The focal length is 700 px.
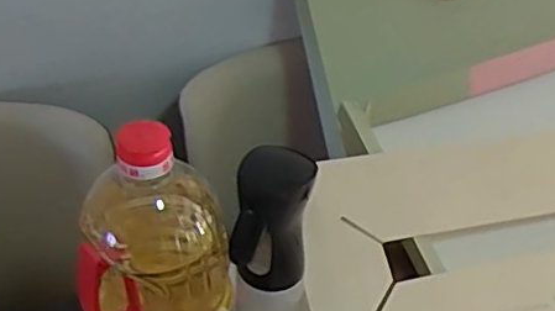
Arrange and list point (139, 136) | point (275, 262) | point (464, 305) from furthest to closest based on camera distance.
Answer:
1. point (464, 305)
2. point (275, 262)
3. point (139, 136)

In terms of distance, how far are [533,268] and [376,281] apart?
0.443 feet

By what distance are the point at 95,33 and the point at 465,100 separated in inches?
16.32

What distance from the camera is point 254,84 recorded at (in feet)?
2.781

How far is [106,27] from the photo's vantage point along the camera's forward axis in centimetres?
79.5

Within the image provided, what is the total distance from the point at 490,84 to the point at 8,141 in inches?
21.38

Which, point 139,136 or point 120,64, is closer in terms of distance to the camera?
point 139,136

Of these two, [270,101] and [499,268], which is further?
[270,101]

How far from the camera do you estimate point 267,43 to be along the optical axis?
0.916 metres

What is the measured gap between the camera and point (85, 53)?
2.731 feet

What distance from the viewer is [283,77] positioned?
33.56 inches

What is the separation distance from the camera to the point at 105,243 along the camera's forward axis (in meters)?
0.464

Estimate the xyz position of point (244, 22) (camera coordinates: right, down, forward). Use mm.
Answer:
(-42, -164, 871)

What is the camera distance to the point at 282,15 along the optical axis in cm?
88.0

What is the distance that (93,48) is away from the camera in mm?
826

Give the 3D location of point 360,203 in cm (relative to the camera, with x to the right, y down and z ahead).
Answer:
(7.0, 4.1, 60.0)

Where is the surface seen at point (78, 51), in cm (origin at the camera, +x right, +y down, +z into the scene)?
(-23.7, -12.4, 82.4)

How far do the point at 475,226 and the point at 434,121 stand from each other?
0.452ft

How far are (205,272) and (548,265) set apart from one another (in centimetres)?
29.0

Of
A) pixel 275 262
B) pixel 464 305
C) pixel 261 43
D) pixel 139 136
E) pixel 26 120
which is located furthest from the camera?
pixel 261 43

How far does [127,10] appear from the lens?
77.3 cm

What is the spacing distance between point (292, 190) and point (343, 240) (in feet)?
0.410
